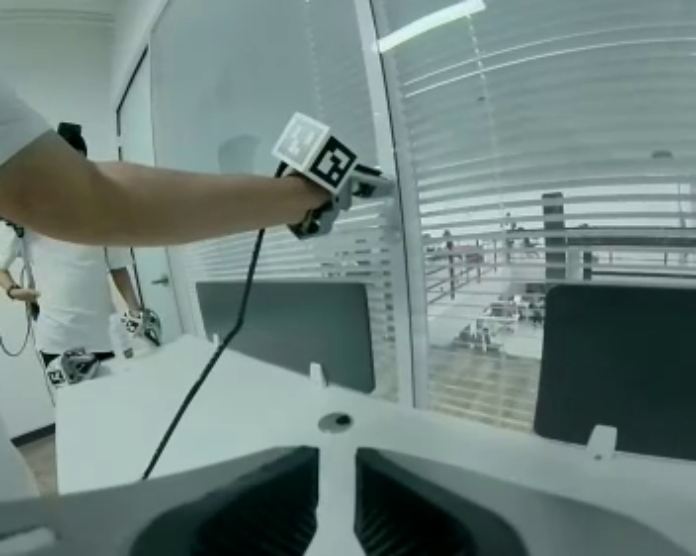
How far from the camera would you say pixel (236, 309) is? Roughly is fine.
About 86 centimetres.
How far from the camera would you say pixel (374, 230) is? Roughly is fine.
About 54 centimetres.
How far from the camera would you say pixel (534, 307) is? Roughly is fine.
About 39 centimetres.
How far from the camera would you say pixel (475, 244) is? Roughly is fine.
About 44 centimetres.
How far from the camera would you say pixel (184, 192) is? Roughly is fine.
About 29 centimetres.
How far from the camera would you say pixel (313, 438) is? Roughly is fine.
About 47 centimetres.
